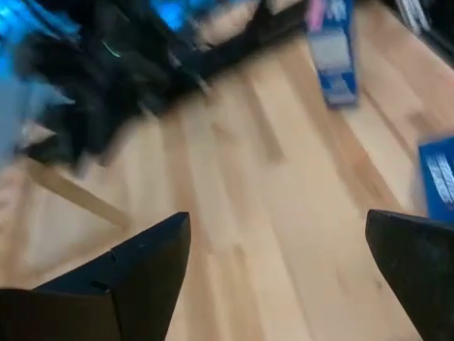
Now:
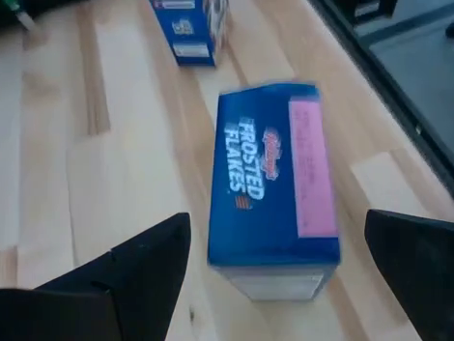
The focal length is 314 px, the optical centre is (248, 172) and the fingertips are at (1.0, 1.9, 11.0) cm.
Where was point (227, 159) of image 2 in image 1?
[435, 184]
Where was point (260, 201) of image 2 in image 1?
out of view
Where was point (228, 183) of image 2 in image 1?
[439, 197]
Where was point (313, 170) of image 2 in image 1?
out of view
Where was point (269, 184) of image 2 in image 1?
out of view
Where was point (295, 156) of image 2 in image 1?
out of view
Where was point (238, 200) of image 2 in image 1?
[448, 207]
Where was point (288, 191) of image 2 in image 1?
out of view
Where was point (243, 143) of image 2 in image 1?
[445, 174]
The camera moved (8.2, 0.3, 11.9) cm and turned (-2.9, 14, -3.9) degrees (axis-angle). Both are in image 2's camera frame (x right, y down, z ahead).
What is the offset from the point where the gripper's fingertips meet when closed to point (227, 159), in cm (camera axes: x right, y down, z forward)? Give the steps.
Match in image 1: (435, 184)
Lens distortion: small
Corrected for the turn = (435, 184) rotated by (2.9, -14, 3.9) degrees = (342, 177)
Parallax in x = 342 - 227 = 115 px
Pixels from centre = 342 - 248 = 94 px
Depth = (focal length * move right - pixels from centre * move ahead) / parallax = (314 * 8.2 - 94 * 11.9) / 115 = (2574.8 - 1118.6) / 115 = 1456.2 / 115 = 12.7 cm
Right of the camera = (x - centre x) * depth / focal length = (227 - 248) * 12.7 / 314 = -0.8 cm
Down from the camera = (y - centre y) * depth / focal length = (159 - 172) * 12.7 / 314 = -0.5 cm
From the fingertips = (right, down, depth) - fingertips = (-0.8, -0.5, 12.7) - (1.0, 1.9, 11.0) = (-1.8, -2.4, 1.7) cm
Between the fingers? no
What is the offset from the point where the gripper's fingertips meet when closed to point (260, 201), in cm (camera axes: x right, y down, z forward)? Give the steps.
Match in image 1: out of view, so can't triangulate
Depth by eye ~ 11.1 cm
Right of the camera = (x - centre x) * depth / focal length = (260 - 248) * 11.1 / 314 = 0.4 cm
Down from the camera = (y - centre y) * depth / focal length = (201 - 172) * 11.1 / 314 = 1.0 cm
From the fingertips = (right, down, depth) - fingertips = (0.4, 1.0, 11.1) - (1.0, 1.9, 11.0) = (-0.6, -0.9, 0.1) cm
Between the fingers? yes
